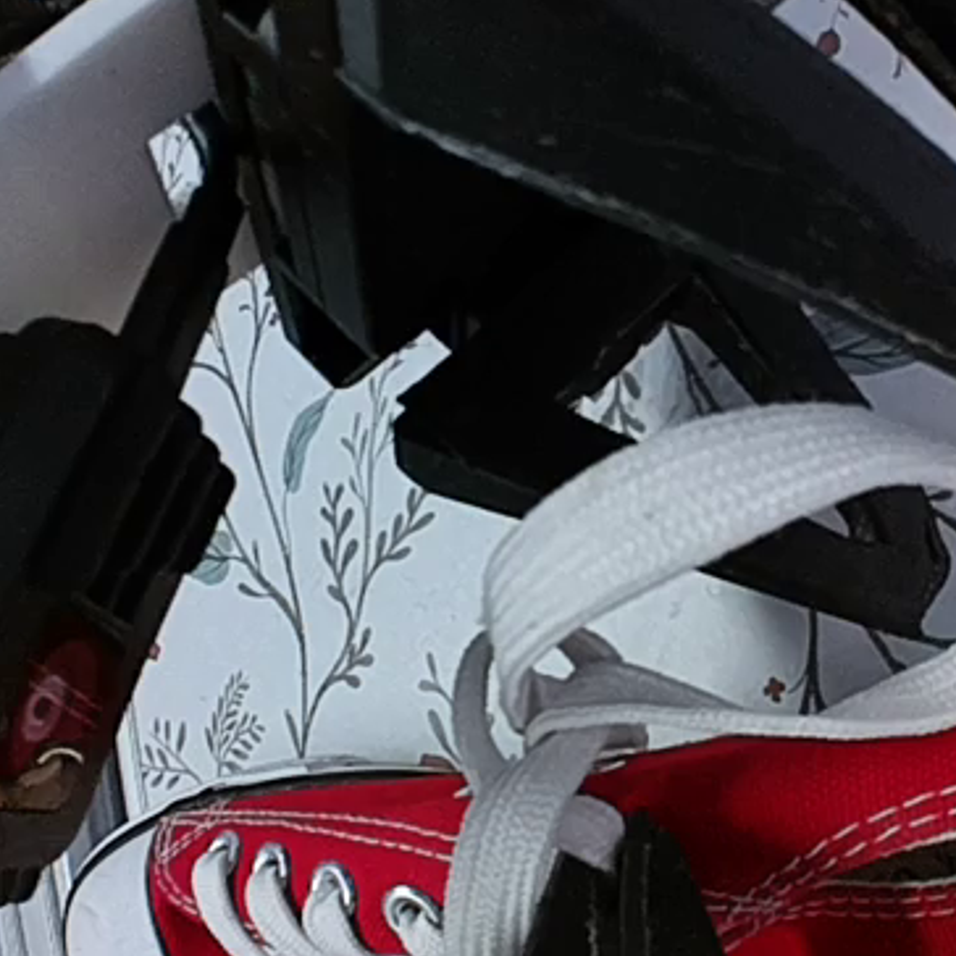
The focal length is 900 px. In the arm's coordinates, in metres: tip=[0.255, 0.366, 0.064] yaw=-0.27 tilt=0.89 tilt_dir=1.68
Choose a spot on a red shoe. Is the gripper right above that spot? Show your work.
Red shoe: pixel (896, 891)
Where the gripper would land: (622, 864)
Offset right in the image ≈ 0.028 m
Offset up in the image ≈ -0.008 m
Image right, in the arm's axes = (cos(yaw), sin(yaw)) = (cos(-0.27), sin(-0.27)) = (0.964, -0.267)
Image up, in the arm's axes = (-sin(yaw), cos(yaw)) = (0.267, 0.964)
Move = offset right * image right + offset up * image up = 0.028 * (0.964, -0.267) + (-0.008) * (0.267, 0.964) = (0.025, -0.015) m
Goal = tip + move = (0.255, 0.366) + (0.025, -0.015) = (0.280, 0.351) m
Length of the move = sqrt(0.025^2 + (-0.015)^2) = 0.029 m
Lined up (within 0.02 m)? 0.029 >= 0.02, so no
